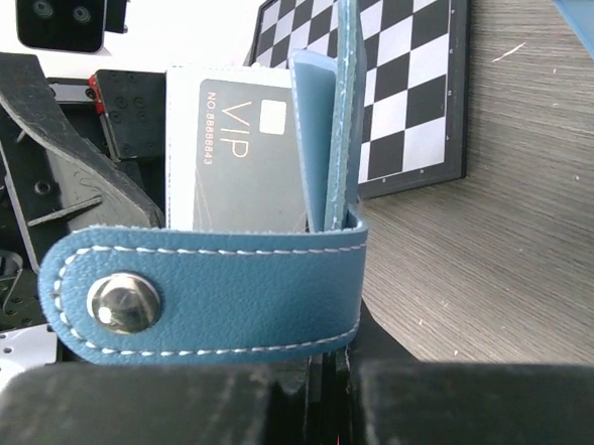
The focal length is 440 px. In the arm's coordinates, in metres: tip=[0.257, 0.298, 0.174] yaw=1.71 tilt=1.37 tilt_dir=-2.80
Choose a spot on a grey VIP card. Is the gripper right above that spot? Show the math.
Grey VIP card: at (248, 200)
Where the gripper would land: (529, 348)
Offset right in the image ≈ -0.007 m
Offset up in the image ≈ 0.025 m
Image right, in the arm's axes = (cos(yaw), sin(yaw)) = (cos(1.71), sin(1.71)) = (-0.139, 0.990)
Image up, in the arm's axes = (-sin(yaw), cos(yaw)) = (-0.990, -0.139)
Move = offset right × image right + offset up × image up = -0.007 × (-0.139, 0.990) + 0.025 × (-0.990, -0.139) = (-0.024, -0.010) m
New position = tip + move = (0.257, 0.298) + (-0.024, -0.010) = (0.233, 0.288) m
Length of the move = √((-0.024)² + (-0.010)²) = 0.026 m
Lined up (within 0.02 m)? 0.026 ≥ 0.02, so no
